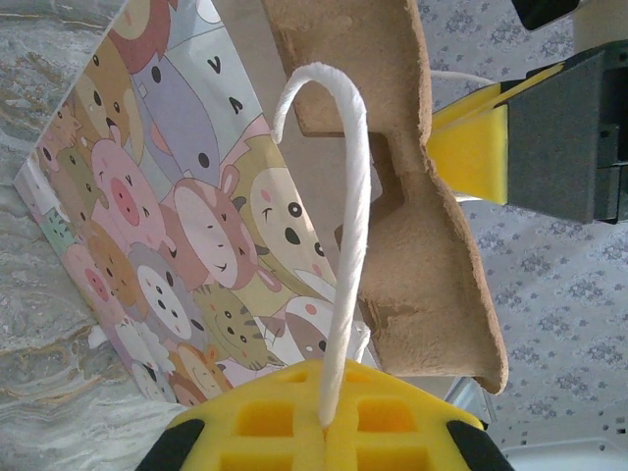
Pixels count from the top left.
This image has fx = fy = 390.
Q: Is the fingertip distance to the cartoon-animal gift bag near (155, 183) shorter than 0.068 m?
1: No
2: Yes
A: 1
